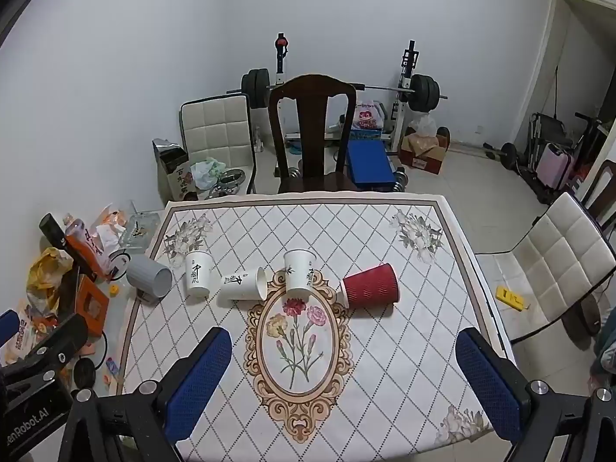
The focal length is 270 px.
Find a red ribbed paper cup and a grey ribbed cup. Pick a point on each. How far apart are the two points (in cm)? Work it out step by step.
Red ribbed paper cup: at (373, 287), depth ≈ 52.6 cm
Grey ribbed cup: at (148, 276), depth ≈ 49.1 cm
Gap in the image plane ≈ 50.0 cm
Depth gap = 52.6 - 49.1 = 3.5 cm
Distance = √(gap in the image plane² + depth gap²) = √(50.0² + 3.5²) = 50.1 cm
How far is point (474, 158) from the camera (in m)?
2.558
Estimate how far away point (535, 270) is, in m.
0.960
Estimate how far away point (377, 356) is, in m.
0.505
